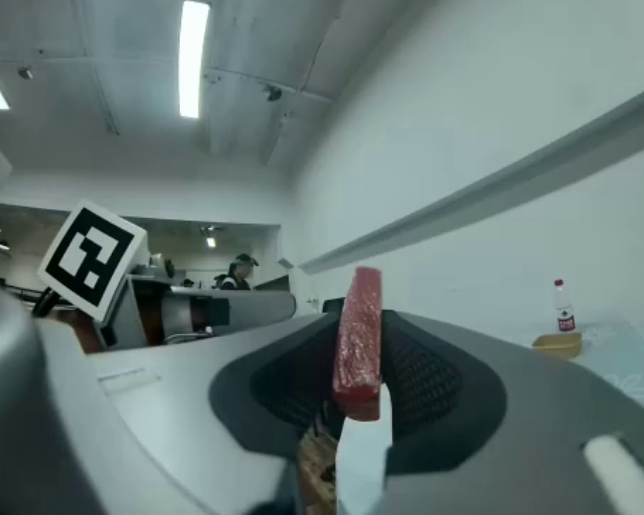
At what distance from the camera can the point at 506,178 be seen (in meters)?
0.77

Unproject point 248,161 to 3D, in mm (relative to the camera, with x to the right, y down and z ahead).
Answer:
(-1341, -1613, 3495)

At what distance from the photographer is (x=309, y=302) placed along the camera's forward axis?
3330mm

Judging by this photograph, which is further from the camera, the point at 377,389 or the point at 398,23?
the point at 398,23

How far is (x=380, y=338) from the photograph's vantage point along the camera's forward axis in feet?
0.33

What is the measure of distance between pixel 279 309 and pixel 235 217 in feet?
11.44

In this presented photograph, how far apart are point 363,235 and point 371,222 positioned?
0.510 feet

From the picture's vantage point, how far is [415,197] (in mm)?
1179

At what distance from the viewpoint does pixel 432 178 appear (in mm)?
1042

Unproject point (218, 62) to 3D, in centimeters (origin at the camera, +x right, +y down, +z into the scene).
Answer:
(-118.1, -189.7, 159.6)

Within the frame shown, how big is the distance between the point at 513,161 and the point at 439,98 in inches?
24.09

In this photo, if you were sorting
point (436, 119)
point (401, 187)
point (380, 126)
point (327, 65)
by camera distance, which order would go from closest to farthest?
1. point (436, 119)
2. point (401, 187)
3. point (380, 126)
4. point (327, 65)

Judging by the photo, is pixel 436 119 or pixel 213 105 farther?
pixel 213 105

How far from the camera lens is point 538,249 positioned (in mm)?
683

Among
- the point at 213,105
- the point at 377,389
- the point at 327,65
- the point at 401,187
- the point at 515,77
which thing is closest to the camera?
the point at 377,389

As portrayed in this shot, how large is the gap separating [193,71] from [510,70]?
7.711 feet

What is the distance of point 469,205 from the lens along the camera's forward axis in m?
1.00

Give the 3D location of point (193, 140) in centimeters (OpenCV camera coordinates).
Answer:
(-223.1, -181.2, 306.4)

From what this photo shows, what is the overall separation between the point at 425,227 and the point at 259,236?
15.648 feet

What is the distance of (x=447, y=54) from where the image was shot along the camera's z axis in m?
0.75

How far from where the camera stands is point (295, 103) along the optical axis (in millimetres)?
2142

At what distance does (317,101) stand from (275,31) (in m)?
0.92

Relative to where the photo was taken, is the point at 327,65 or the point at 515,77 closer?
the point at 515,77
